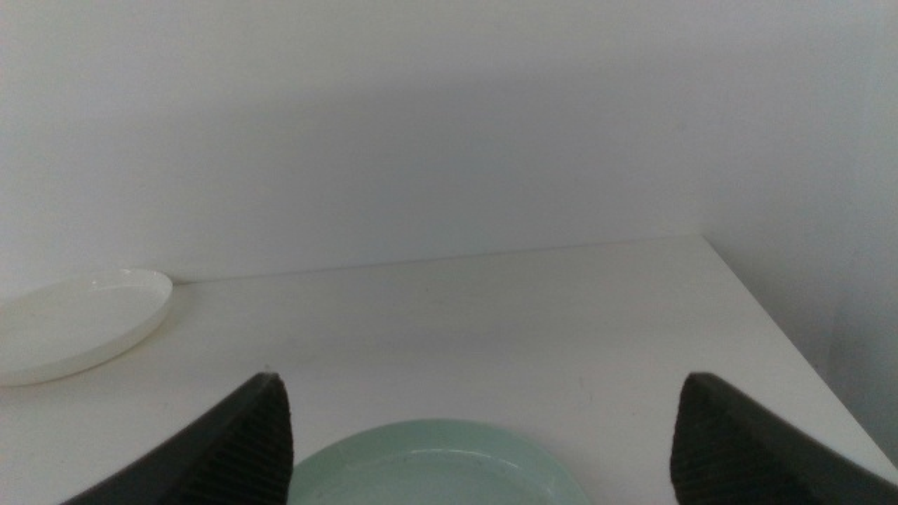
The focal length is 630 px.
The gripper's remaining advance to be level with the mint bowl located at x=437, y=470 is 8 in.
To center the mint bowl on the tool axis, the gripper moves 0 in to the left and 7 in down.
